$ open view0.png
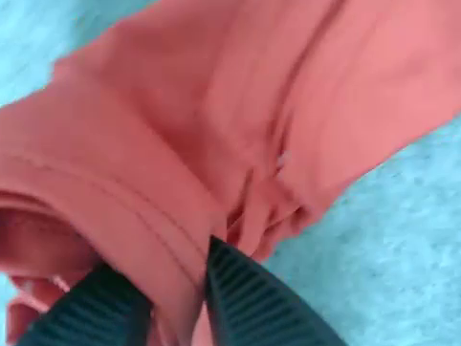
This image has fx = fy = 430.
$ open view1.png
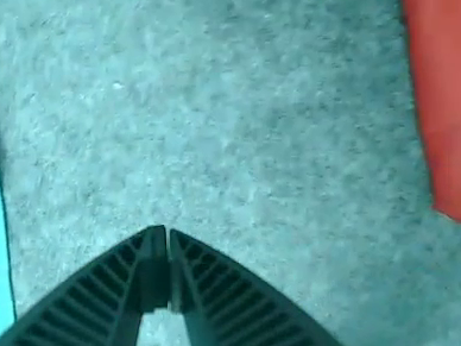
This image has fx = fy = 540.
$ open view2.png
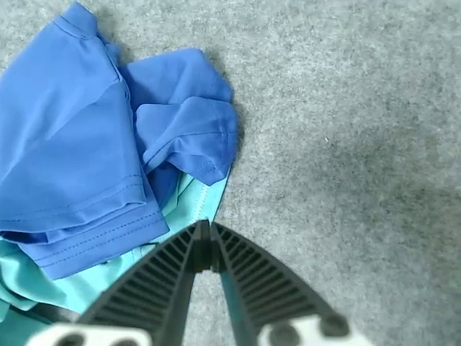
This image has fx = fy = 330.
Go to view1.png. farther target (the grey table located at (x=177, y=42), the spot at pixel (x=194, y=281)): The grey table located at (x=177, y=42)
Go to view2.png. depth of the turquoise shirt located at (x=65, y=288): 7.4in
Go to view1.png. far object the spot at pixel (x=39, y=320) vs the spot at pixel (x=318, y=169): The spot at pixel (x=318, y=169)
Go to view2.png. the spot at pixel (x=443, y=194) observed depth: 6.7in
